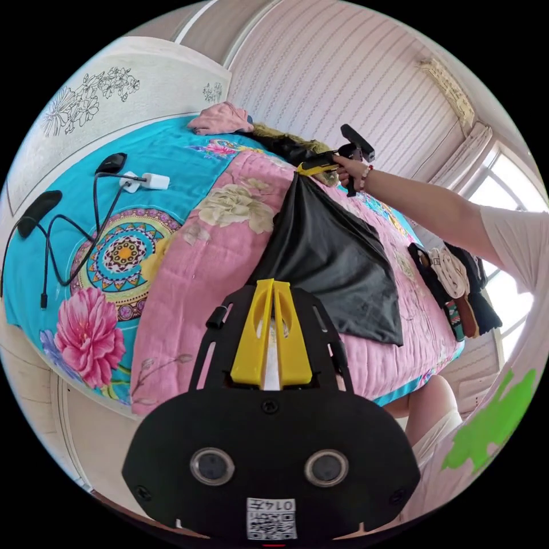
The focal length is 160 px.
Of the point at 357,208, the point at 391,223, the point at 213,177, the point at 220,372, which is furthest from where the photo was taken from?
the point at 391,223

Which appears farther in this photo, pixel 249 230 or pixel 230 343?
pixel 249 230

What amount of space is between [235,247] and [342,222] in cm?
32.2

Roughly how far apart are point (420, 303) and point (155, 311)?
0.782 metres

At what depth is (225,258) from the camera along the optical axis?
20.9 centimetres

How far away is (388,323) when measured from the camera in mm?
278

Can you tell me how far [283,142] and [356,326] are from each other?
2.955 feet

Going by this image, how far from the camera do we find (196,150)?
40.4 centimetres

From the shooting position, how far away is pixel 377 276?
0.338 metres

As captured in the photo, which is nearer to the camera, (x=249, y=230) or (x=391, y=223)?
(x=249, y=230)

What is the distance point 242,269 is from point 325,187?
657 mm

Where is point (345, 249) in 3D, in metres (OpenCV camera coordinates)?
(0.155, -0.070, 0.340)

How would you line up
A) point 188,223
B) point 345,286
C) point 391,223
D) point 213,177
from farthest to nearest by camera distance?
point 391,223 → point 213,177 → point 345,286 → point 188,223

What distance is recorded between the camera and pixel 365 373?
224 mm

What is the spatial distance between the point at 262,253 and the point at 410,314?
1.604 feet

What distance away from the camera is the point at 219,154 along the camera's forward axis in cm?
44.4

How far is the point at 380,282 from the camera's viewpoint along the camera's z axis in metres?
0.334

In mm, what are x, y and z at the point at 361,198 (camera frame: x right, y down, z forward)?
(557, -533, 890)

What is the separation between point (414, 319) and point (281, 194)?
0.556m

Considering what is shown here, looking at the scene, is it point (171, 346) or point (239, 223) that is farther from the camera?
point (239, 223)

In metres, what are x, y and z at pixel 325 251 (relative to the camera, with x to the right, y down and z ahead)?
(0.093, -0.056, 0.300)

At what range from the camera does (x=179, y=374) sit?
0.422ft

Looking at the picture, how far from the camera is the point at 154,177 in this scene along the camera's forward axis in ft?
0.744
